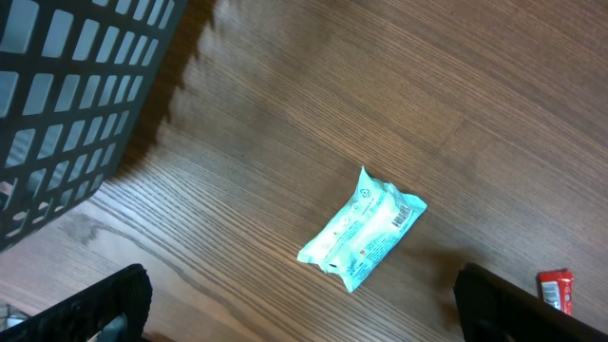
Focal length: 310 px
> Would you need to slide right to line up with the glossy red packet near (556, 280)?
1: No
2: Yes
2
> what is distance of the glossy red packet near (556, 280) to the camera
1: 0.70 m
2: 0.36 m
2
> In the wrist image, what vertical offset does the glossy red packet near (556, 280) have from the end effector's pointing axis?
1: up 0.20 m
2: down 0.20 m
2
